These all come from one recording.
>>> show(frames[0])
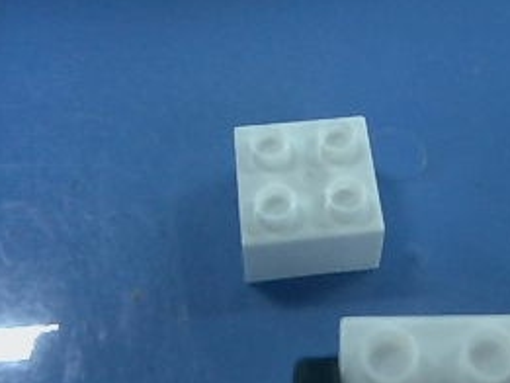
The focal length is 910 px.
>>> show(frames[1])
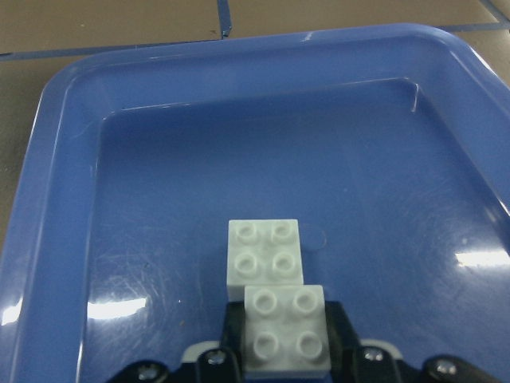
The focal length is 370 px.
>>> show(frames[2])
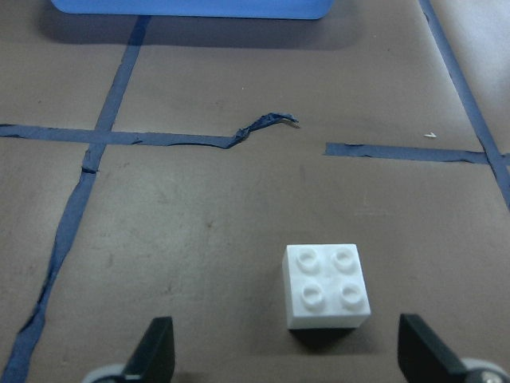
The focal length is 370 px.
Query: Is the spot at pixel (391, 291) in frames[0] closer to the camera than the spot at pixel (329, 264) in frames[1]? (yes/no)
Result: No
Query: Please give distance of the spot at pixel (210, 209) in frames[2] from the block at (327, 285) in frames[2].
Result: 2.9 inches
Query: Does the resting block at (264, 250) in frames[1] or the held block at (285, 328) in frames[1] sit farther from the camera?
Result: The resting block
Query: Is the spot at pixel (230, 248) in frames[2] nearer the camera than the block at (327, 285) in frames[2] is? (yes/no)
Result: No
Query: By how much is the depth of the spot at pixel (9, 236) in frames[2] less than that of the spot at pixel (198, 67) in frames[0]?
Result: 2.8 inches
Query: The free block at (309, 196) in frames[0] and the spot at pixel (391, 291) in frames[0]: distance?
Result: 1.2 inches
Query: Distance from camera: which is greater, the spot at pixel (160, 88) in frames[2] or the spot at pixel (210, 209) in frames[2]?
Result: The spot at pixel (160, 88) in frames[2]
